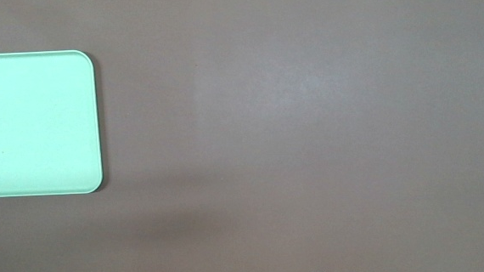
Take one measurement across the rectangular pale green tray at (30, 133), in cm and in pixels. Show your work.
True size: about 26.7 cm
Edges: (26, 53), (32, 195)
Size in the image = sqrt((32 - 26)^2 + (195 - 53)^2) = 142 px
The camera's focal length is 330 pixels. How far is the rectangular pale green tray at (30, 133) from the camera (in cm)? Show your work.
Depth = focal length * true size / size in the image = 330 * 26.7 / 142 = 62.0 cm
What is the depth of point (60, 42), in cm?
60.3
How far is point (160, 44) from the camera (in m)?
0.602
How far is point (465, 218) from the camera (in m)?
0.633
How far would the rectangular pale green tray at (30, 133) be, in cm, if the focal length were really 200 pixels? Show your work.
Depth = focal length * true size / size in the image = 200 * 26.7 / 142 = 37.6 cm
